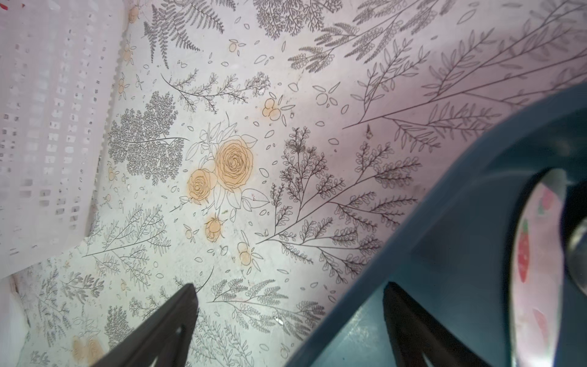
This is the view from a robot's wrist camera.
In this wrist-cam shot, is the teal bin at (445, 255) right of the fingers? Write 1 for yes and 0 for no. 1
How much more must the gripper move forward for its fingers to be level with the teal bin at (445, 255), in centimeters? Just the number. 1.9
